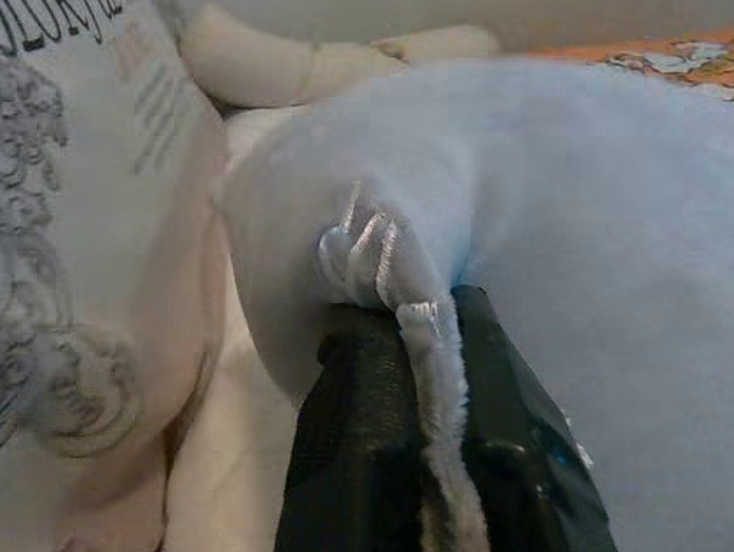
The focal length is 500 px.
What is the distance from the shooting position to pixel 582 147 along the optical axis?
0.422ft

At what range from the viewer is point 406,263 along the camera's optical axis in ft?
0.234

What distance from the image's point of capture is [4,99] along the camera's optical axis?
0.986 feet

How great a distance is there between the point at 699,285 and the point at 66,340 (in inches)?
11.12

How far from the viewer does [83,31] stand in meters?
0.463

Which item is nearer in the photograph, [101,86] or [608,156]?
[608,156]

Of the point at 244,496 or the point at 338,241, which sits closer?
the point at 338,241

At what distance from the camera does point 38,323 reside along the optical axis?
25.3 centimetres

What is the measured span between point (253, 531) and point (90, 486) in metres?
0.101

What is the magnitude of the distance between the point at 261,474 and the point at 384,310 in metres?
0.306

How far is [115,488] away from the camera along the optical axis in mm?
277

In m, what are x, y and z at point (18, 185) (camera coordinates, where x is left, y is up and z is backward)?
(0.197, 0.051, -0.286)

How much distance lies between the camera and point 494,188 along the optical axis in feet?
0.379

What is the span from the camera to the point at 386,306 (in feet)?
0.237

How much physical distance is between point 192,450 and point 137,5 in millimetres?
616

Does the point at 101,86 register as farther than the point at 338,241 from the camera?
Yes

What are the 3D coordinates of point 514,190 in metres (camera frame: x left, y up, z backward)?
(-0.034, 0.020, -0.117)
